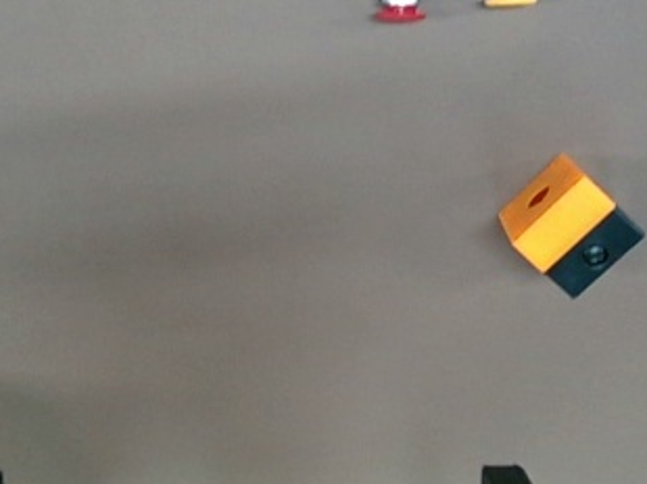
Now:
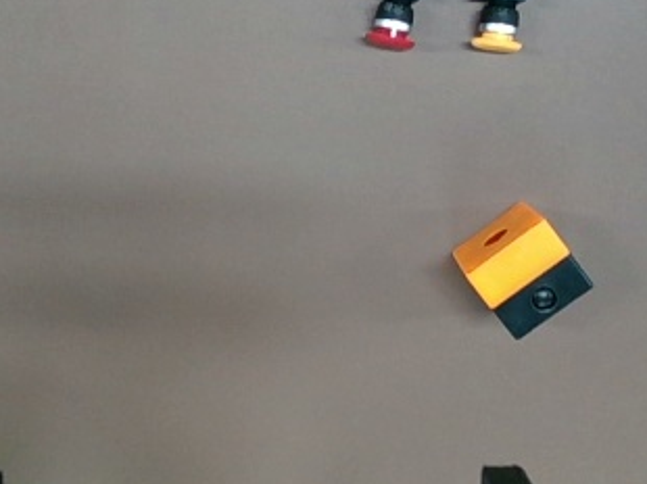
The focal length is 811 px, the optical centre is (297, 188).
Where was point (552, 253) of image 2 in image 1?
[597, 209]
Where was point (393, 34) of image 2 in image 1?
[401, 10]
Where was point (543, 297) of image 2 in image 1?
[594, 253]
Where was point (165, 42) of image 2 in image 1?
[177, 54]
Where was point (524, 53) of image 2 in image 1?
[542, 2]
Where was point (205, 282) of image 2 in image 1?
[259, 279]
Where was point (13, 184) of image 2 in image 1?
[59, 214]
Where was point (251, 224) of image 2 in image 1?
[293, 217]
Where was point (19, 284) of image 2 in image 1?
[84, 306]
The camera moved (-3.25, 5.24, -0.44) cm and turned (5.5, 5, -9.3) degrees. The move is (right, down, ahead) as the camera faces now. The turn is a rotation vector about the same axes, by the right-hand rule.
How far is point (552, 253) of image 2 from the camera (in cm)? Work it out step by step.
In image 1: (597, 209)
Lens distortion: small
Corrected for the turn = (597, 209) rotated by (-5.5, -5, 9.3) degrees = (508, 327)
Parallax in y = 327 − 253 = 74 px
Pixels from centre = 327 − 188 = 139 px
Depth = (focal length × move down − pixels from centre × move ahead) ÷ parallax = (811 × 5.24 − 139 × (-0.44)) ÷ 74 = (4249.64 − (-61.16)) ÷ 74 = 4310.8 ÷ 74 = 58.3 cm
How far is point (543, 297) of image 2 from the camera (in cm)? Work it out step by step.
In image 1: (594, 253)
Lens distortion: small
Corrected for the turn = (594, 253) rotated by (-5.5, -5, 9.3) degrees = (500, 370)
Parallax in y = 370 − 297 = 73 px
Pixels from centre = 370 − 188 = 182 px
Depth = (focal length × move down − pixels from centre × move ahead) ÷ parallax = (811 × 5.24 − 182 × (-0.44)) ÷ 73 = (4249.64 − (-80.08)) ÷ 73 = 4329.72 ÷ 73 = 59.3 cm
